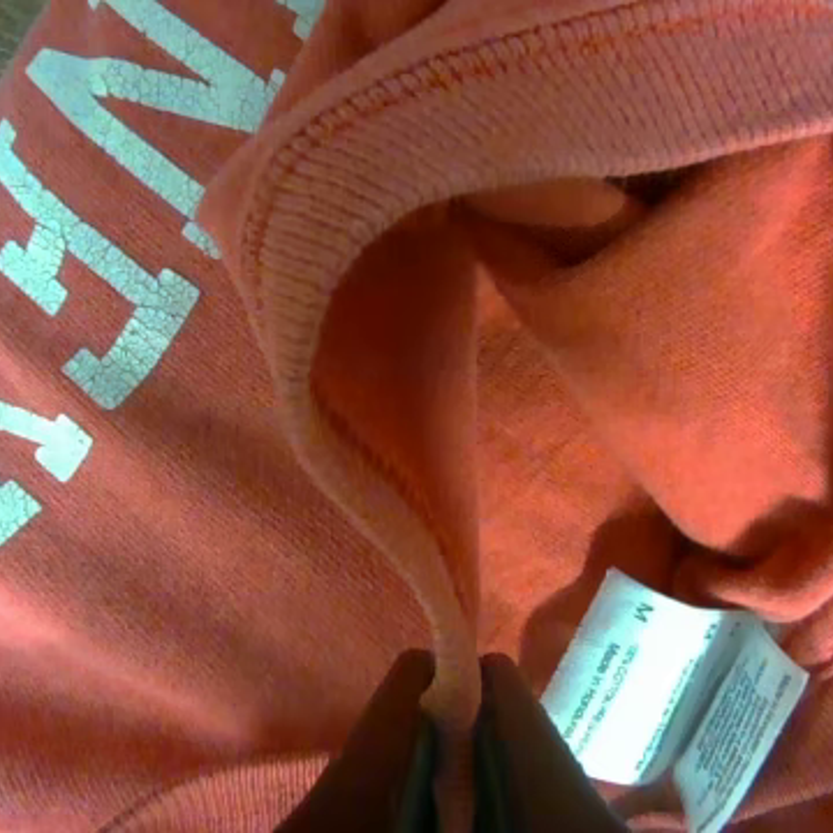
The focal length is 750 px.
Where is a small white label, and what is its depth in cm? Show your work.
Pixel: (676, 667)
Edges: (573, 641), (770, 749)
Apparent size = sqrt((770 - 573)^2 + (749 - 641)^2) = 225 px
True size ≈ 4.0 cm
Depth = focal length * true size / apparent size = 750 * 4.0 / 225 = 13.3 cm
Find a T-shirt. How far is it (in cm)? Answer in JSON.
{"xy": [542, 200], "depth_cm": 10.8}
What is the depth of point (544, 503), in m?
0.13
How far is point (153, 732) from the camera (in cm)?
11.6
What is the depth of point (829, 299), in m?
0.11
